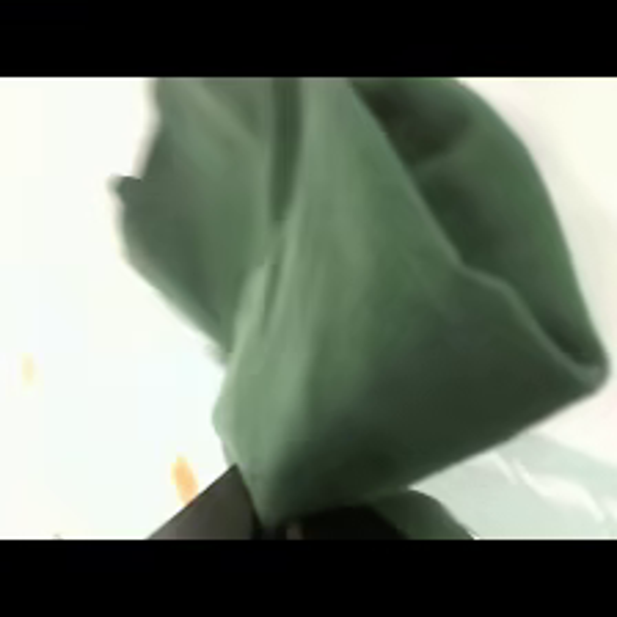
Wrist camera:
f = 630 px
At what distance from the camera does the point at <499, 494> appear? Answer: 0.261 metres
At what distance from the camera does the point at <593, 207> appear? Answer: 0.206 metres
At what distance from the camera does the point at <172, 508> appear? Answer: 0.509 metres
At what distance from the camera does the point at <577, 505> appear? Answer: 0.236 metres
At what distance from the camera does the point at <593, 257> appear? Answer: 0.210 metres
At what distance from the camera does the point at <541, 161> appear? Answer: 0.216 metres
